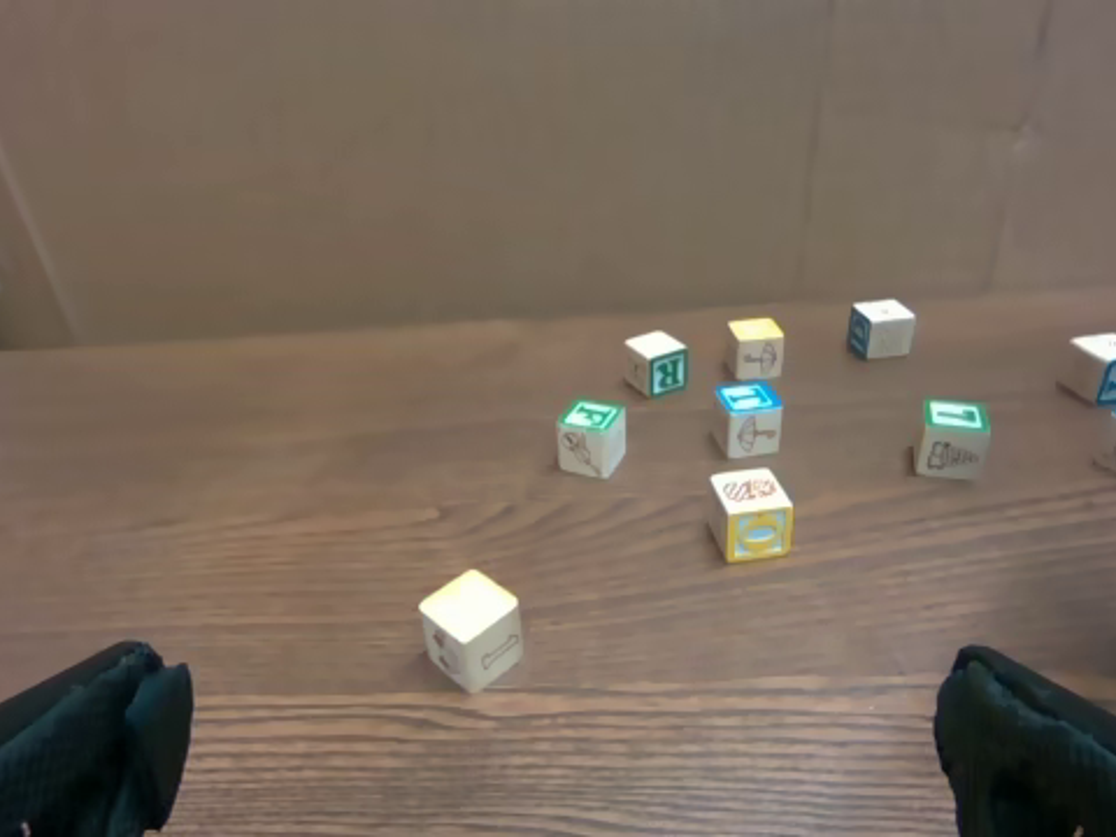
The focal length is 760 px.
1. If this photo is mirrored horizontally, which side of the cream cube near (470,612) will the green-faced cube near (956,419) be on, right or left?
left
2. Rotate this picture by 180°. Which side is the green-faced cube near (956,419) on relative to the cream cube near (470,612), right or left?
left
